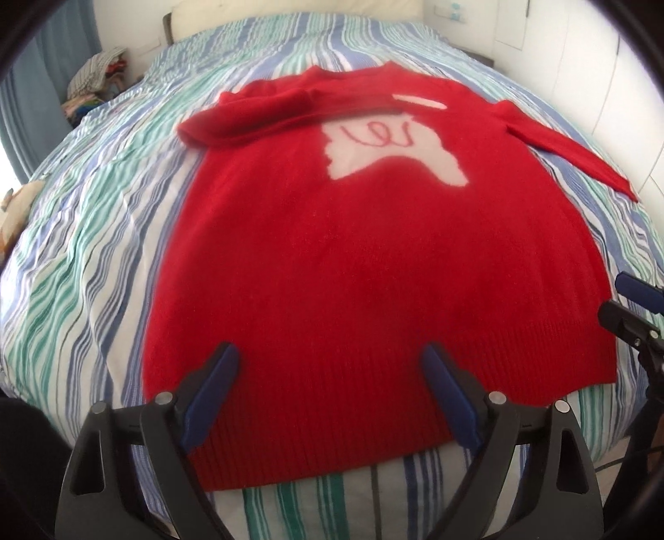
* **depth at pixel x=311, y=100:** 24 centimeters
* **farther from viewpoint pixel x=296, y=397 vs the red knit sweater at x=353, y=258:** the red knit sweater at x=353, y=258
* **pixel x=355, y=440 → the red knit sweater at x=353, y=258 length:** 9 centimeters
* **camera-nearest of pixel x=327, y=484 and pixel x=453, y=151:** pixel x=327, y=484
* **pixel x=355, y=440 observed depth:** 9 centimeters
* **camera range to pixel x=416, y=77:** 31 centimeters
